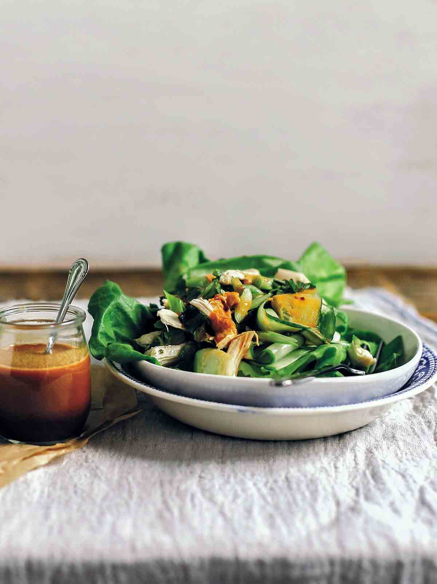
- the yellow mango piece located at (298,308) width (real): 1.0 in.
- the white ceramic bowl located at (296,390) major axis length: 7.5 in.
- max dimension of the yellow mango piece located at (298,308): 1.5 in.
